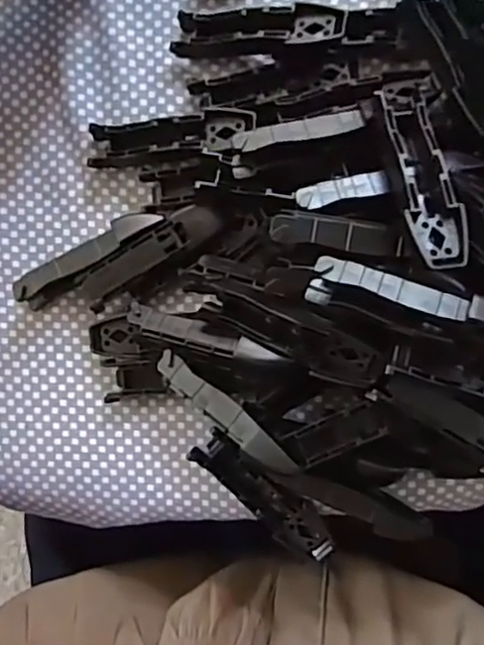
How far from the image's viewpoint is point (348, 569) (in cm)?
31.8

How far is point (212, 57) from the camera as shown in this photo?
0.928 feet

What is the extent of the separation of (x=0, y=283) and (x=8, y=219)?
0.094ft

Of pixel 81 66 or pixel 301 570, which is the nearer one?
pixel 81 66

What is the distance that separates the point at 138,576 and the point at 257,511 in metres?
0.09

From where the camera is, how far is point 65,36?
28.5 centimetres

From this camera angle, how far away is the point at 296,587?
0.31 meters

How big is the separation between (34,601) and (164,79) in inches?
9.10

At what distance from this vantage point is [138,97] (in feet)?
0.92

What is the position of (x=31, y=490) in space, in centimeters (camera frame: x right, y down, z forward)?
(-9.4, 7.5, 27.4)

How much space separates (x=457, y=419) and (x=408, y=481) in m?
0.05

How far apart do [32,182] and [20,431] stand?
11.0 centimetres

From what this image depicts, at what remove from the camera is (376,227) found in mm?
225

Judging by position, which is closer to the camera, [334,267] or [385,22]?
[334,267]

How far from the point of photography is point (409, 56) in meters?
0.28

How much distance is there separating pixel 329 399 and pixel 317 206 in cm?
8.3

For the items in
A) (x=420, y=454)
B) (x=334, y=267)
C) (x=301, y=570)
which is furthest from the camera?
(x=301, y=570)

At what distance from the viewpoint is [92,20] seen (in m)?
0.28

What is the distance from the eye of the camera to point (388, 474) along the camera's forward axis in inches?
10.07

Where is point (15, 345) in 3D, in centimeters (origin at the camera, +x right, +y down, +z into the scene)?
(-9.9, 1.0, 27.4)

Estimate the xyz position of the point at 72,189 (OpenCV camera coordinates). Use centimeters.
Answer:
(-7.4, -5.7, 28.1)

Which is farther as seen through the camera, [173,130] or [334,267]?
[173,130]

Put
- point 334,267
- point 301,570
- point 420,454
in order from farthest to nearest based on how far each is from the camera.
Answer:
point 301,570, point 420,454, point 334,267
